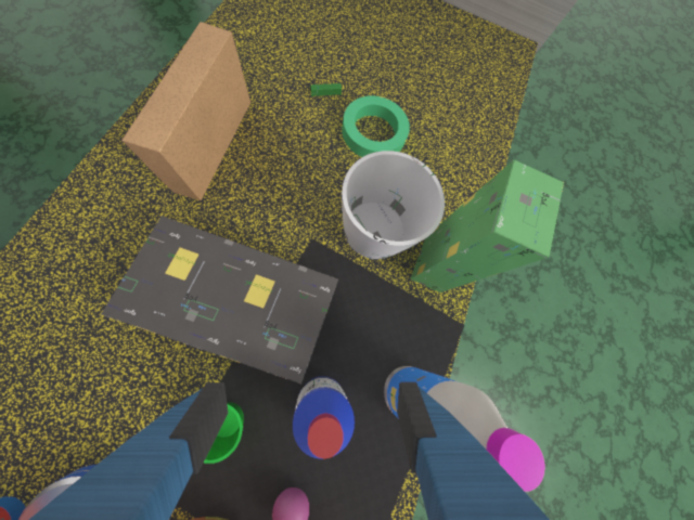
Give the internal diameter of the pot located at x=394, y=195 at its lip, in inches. 4.6 inches
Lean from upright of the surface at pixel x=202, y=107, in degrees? 0°
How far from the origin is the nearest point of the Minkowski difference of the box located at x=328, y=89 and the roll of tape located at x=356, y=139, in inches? 1.6 inches
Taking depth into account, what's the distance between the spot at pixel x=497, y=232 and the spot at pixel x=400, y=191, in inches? 7.7 inches
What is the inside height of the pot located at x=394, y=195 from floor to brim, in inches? 4.0 inches
